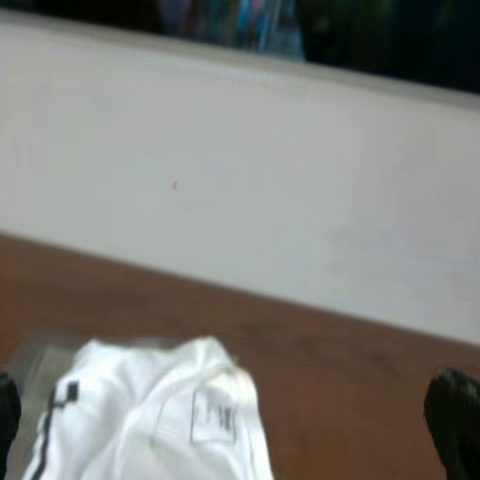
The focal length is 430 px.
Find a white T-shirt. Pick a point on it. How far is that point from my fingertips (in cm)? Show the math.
Where the fingertips would meet: at (219, 393), depth ≈ 9.5 cm
White T-shirt: at (151, 418), depth ≈ 39.7 cm
Forward = object depth − fingertip depth = 39.7 − 9.5 = 30.2 cm
Right of the fingertips ≈ -6.6 cm
Down from the fingertips ≈ 13.0 cm
Total distance = √(forward² + right² + down²) = √(30.2² + (-6.6)² + 13.0²) = 33.5 cm
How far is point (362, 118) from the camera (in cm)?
60.3
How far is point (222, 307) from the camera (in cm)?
70.9
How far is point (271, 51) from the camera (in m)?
0.61
